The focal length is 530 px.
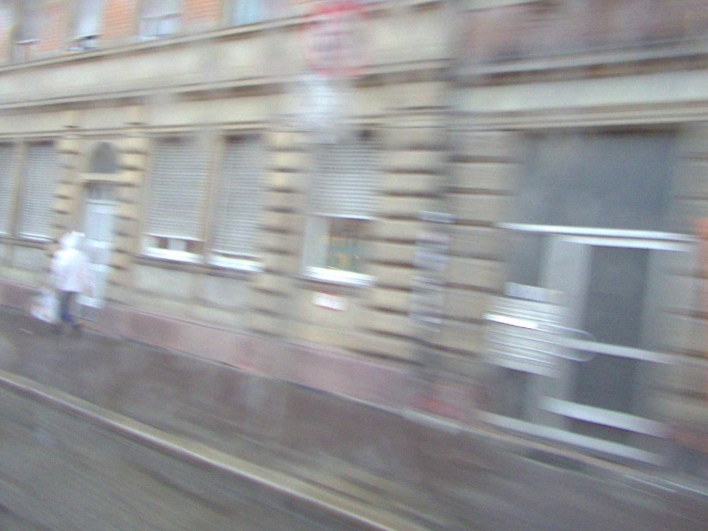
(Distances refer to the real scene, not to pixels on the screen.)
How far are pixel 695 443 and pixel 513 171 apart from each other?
10.3ft

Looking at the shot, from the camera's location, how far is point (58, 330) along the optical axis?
8444 mm

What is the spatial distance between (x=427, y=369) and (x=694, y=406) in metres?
2.58

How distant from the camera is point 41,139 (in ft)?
34.0

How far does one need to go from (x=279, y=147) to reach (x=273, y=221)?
1.03 meters

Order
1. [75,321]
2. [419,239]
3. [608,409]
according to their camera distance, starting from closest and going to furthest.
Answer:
[608,409]
[419,239]
[75,321]

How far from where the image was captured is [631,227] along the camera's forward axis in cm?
582

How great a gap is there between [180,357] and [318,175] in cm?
333

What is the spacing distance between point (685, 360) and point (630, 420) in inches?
31.7

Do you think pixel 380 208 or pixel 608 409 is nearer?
pixel 608 409

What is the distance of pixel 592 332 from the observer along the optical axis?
5899mm

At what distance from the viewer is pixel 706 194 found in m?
5.33

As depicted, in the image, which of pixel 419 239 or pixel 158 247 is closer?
pixel 419 239

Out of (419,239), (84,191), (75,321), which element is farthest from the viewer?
(84,191)

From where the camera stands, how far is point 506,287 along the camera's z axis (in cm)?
629

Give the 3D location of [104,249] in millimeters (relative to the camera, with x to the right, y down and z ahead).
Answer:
(-4757, -297, 9794)

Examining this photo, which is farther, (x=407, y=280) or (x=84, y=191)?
(x=84, y=191)

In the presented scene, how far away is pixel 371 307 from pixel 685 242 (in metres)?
3.39

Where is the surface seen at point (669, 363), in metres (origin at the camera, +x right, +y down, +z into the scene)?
(3.12, 0.94, 5.52)

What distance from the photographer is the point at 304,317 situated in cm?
738

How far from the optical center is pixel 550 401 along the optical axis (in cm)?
600

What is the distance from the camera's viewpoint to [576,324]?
5.94m

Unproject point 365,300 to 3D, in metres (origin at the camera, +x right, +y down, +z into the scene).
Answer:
(0.14, 0.43, 6.95)
